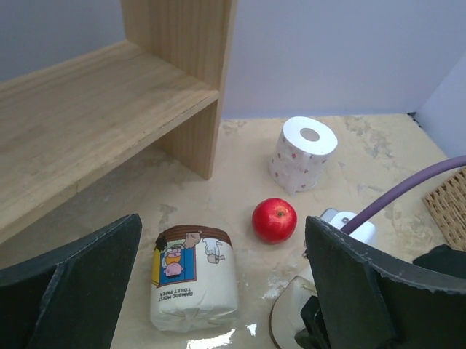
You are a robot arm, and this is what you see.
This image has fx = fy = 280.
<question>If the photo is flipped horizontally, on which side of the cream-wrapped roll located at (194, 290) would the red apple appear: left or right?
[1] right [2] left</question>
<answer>2</answer>
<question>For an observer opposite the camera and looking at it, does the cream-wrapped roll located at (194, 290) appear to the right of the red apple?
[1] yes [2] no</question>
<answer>1</answer>
